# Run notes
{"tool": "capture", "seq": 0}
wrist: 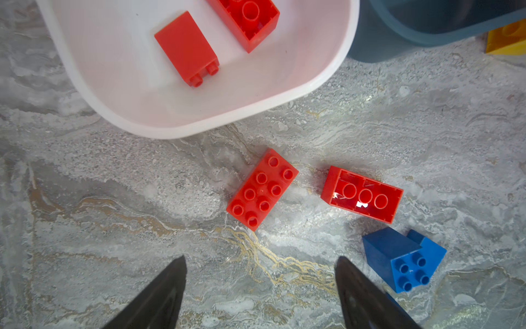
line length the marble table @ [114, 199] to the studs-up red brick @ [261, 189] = 0.13 meters
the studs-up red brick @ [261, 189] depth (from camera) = 0.16 meters
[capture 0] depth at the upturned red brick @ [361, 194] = 0.17 meters
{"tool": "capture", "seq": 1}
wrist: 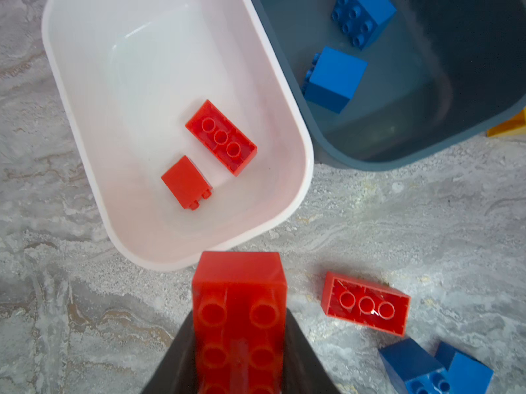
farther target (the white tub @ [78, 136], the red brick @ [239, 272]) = The white tub
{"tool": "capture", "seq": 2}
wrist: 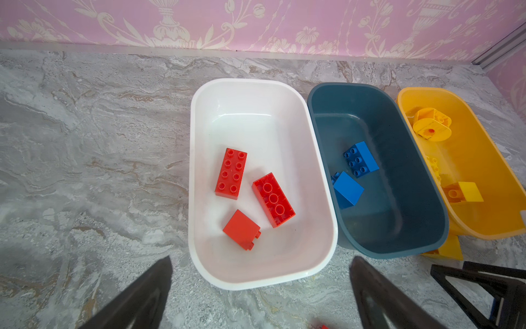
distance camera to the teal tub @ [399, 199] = 0.30 meters
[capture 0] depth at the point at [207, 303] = 0.19 meters
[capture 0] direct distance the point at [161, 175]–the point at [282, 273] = 0.15 meters
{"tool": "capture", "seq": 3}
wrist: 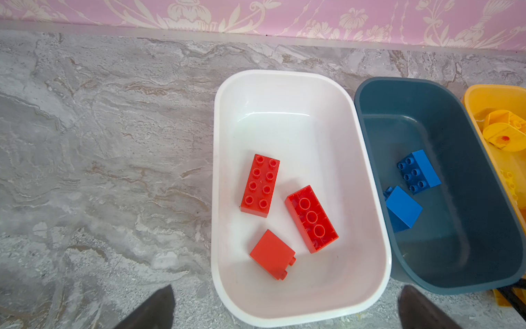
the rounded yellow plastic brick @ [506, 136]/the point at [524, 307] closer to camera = The point at [524, 307]
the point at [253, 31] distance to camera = 0.41 meters
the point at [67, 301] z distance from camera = 0.23 meters
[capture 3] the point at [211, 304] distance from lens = 0.24 meters
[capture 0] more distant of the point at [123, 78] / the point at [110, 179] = The point at [110, 179]
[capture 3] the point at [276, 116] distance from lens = 0.33 meters
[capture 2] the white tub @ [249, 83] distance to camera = 0.27 meters
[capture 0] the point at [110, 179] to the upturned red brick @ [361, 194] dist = 0.23 meters
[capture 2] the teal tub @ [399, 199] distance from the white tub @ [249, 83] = 0.30 meters
